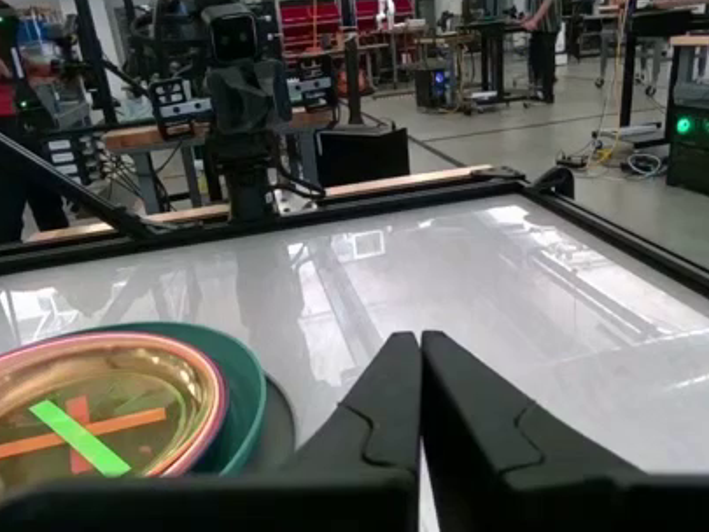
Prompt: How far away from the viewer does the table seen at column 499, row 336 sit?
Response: 0.442m

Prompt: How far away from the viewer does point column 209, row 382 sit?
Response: 0.344m

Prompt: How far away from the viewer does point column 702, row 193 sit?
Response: 3.423m

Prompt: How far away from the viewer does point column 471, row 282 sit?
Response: 0.539m

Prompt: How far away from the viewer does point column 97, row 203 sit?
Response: 0.715m

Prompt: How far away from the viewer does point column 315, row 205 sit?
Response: 0.785m

